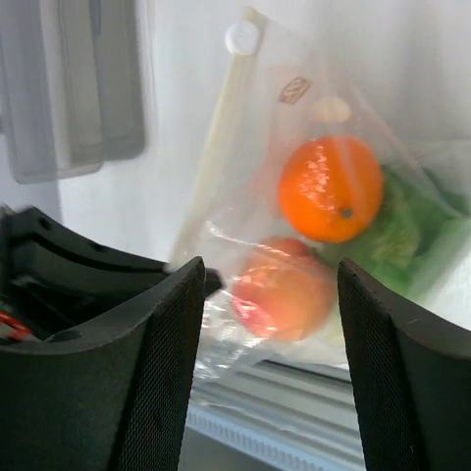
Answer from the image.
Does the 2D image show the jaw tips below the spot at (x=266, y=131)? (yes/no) Yes
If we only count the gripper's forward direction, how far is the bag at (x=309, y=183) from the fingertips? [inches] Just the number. 4.9
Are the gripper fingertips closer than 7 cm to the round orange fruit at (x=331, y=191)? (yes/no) No
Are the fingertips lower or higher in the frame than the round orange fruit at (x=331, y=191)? Lower
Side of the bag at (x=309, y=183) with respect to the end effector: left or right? right
